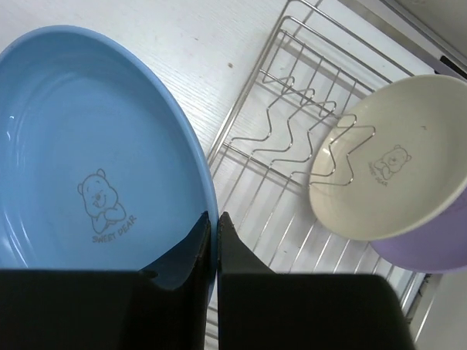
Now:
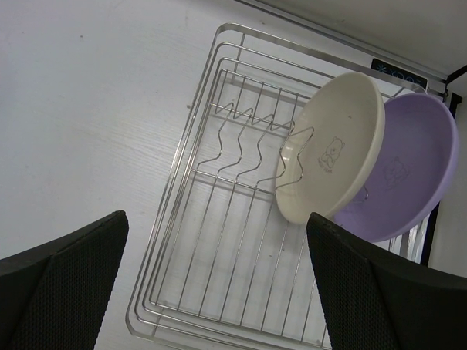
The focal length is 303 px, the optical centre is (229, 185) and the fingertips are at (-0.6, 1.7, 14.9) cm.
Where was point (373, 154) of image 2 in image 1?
[463, 188]
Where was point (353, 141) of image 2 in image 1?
[425, 158]
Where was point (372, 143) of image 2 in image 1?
[466, 177]
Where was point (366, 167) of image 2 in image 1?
[449, 201]
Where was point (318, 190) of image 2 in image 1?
[365, 201]
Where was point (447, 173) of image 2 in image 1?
out of view
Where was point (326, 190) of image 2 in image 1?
[376, 204]
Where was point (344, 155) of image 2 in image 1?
[410, 172]
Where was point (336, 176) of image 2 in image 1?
[392, 193]
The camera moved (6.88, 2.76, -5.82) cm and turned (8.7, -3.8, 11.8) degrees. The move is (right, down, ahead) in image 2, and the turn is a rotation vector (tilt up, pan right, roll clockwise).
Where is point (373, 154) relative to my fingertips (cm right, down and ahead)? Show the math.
In image 1: (463, 188)
Lens distortion: small
Corrected for the turn = (463, 188) rotated by (-8.7, 3.8, -11.8) degrees = (497, 182)
Disparity in x = 497 - 373 = 124 px
Pixels from centre = 497 - 229 = 268 px
Depth = (focal length × move right - pixels from centre × move ahead) / disparity = (303 × 6.88 - 268 × (-5.82)) / 124 = (2084.64 - (-1559.76)) / 124 = 3644.4 / 124 = 29.4 cm
Right of the camera ≈ 14.1 cm
Down from the camera ≈ -3.1 cm
From the fingertips = (right, down, depth) - fingertips = (14.1, -3.1, 29.4) - (-0.6, 1.7, 14.9) = (14.7, -4.8, 14.5) cm
Would the fingertips close on that exact spot? no
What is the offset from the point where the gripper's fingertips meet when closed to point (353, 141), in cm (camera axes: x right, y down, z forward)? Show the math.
In image 1: (425, 158)
Lens distortion: small
Corrected for the turn = (425, 158) rotated by (-8.7, 3.8, -11.8) degrees = (447, 161)
Disparity in x = 447 - 353 = 94 px
Pixels from centre = 447 - 229 = 218 px
Depth = (focal length × move right - pixels from centre × move ahead) / disparity = (303 × 6.88 - 218 × (-5.82)) / 94 = (2084.64 - (-1268.76)) / 94 = 3353.4 / 94 = 35.7 cm
Right of the camera = (x - centre x) × depth / focal length = (353 - 229) × 35.7 / 303 = 14.6 cm
Down from the camera = (y - centre y) × depth / focal length = (141 - 185) × 35.7 / 303 = -5.2 cm
From the fingertips = (right, down, depth) - fingertips = (14.6, -5.2, 35.7) - (-0.6, 1.7, 14.9) = (15.2, -6.9, 20.8) cm
Would the fingertips close on that exact spot? no
